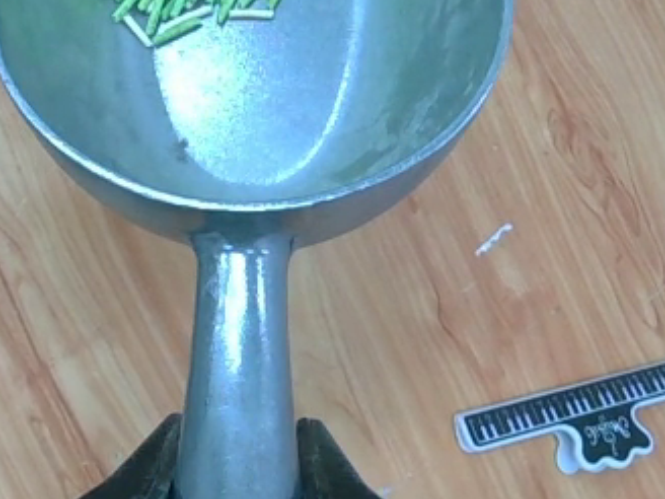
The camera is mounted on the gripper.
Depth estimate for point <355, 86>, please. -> Approximately 0.153 m.
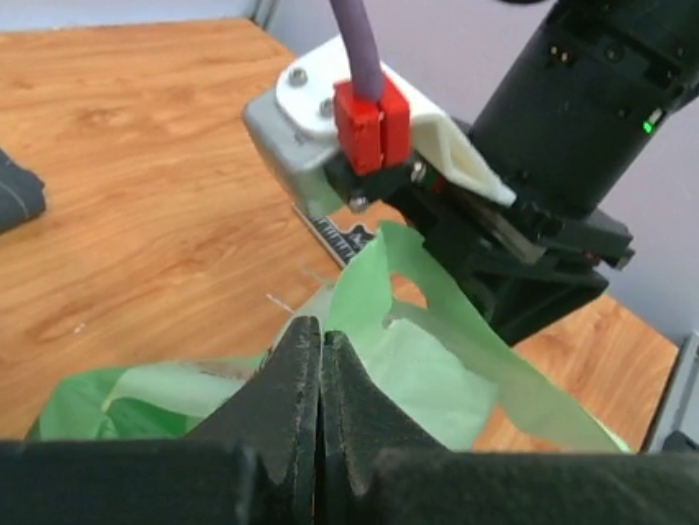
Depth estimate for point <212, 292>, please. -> Approximately 0.488 m.
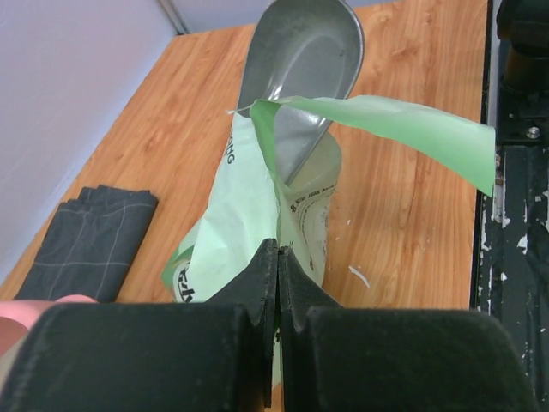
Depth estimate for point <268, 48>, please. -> Approximately 0.244 m.
